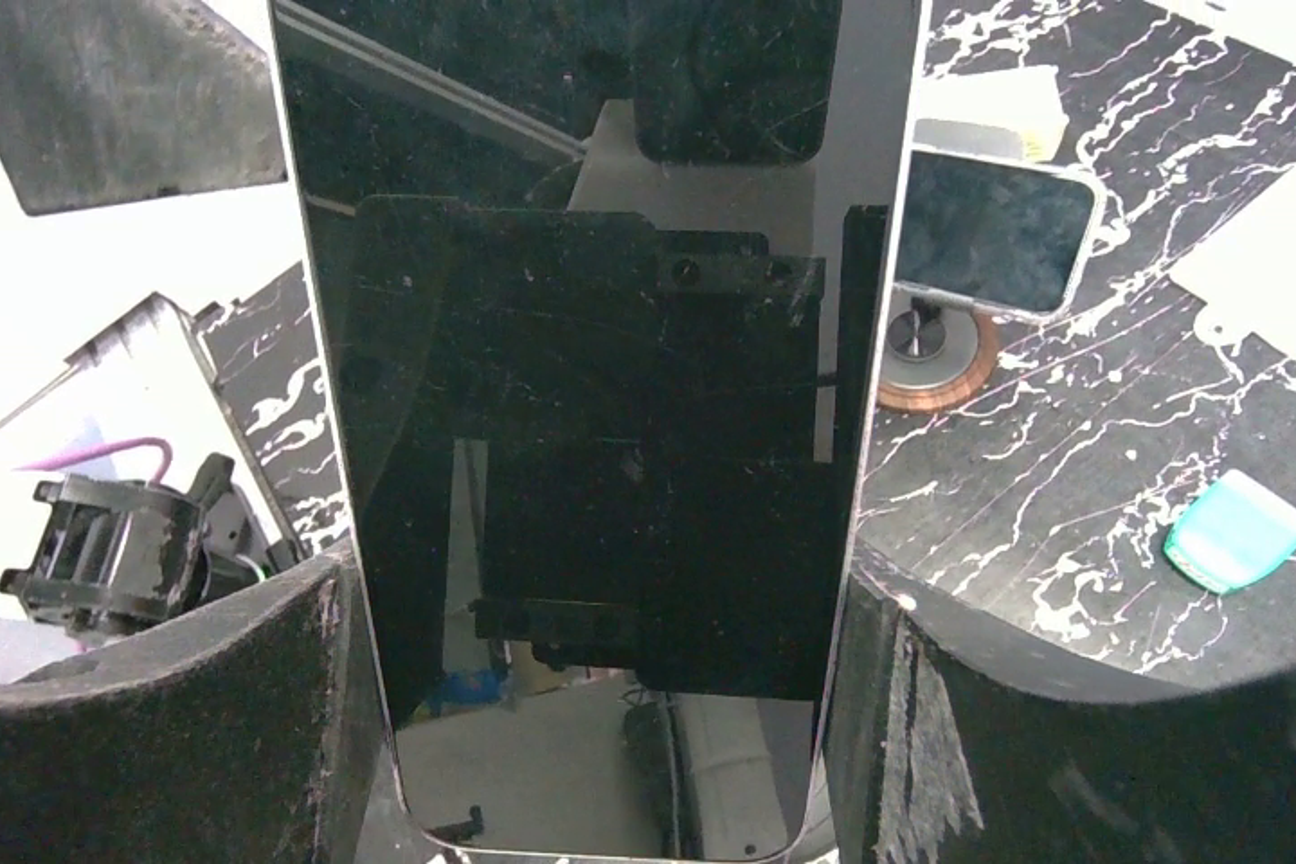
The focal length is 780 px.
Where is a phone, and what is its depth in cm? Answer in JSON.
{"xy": [998, 216], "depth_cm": 38.5}
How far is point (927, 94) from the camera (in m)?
0.515
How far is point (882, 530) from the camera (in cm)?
43.4
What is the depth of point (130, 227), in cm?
61.7
